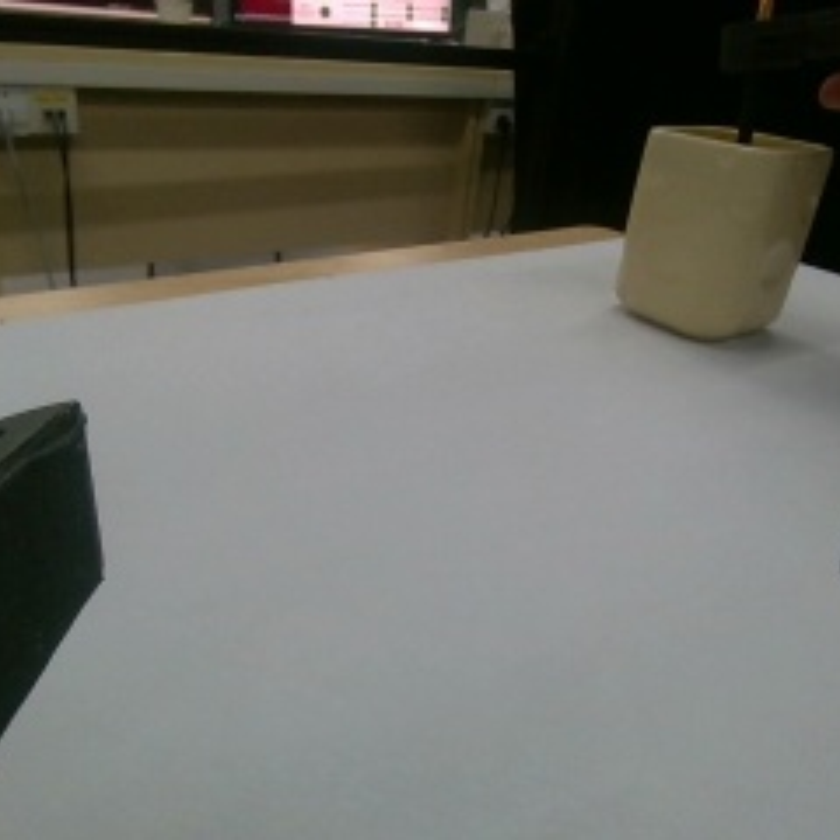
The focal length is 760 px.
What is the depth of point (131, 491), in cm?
26.9
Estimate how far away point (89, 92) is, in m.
1.426
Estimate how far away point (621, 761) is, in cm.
18.7
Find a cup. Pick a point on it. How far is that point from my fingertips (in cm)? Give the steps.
Where the fingertips would meet: pixel (460, 433), depth: about 11.2 cm
Cup: pixel (722, 204), depth: about 41.2 cm
Ahead = object depth - fingertip depth = 41.2 - 11.2 = 30.0 cm
Right of the fingertips: about 17.0 cm
Down from the fingertips: about -11.9 cm
Total distance = sqrt(ahead^2 + right^2 + down^2) = sqrt(30.0^2 + 17.0^2 + (-11.9)^2) = 36.5 cm
